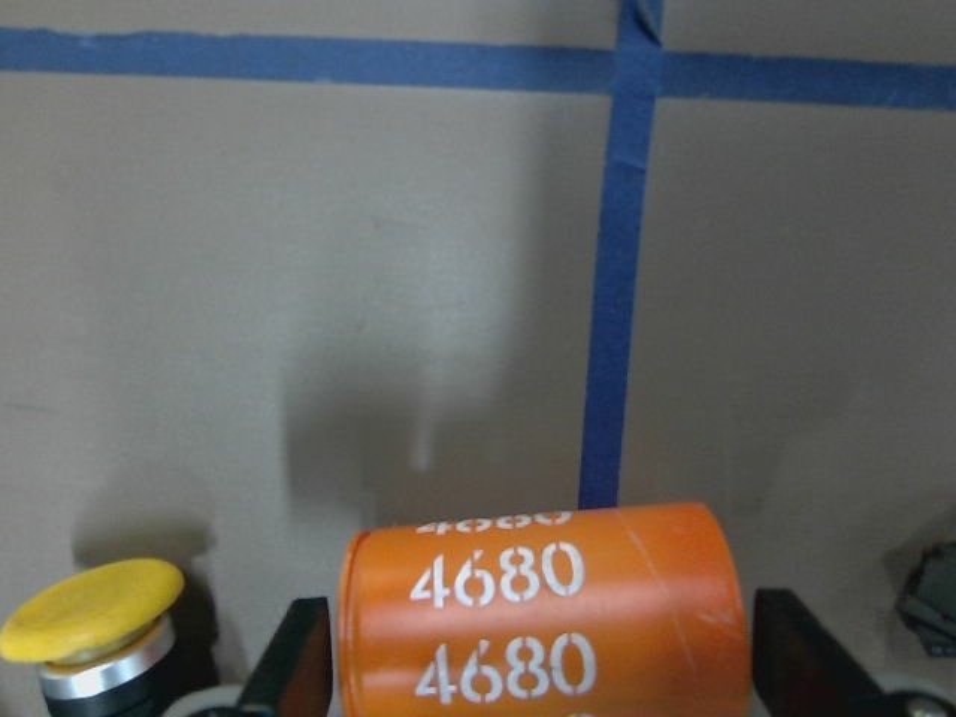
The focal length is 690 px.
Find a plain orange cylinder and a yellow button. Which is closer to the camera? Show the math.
Plain orange cylinder: pixel (595, 613), depth ~ 13.1 cm
Yellow button: pixel (105, 604), depth ~ 15.6 cm
Comparison: 13.1 < 15.6
Closer to the camera: plain orange cylinder
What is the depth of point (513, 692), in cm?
12.7
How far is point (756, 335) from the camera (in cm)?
16.9
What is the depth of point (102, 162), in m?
0.165
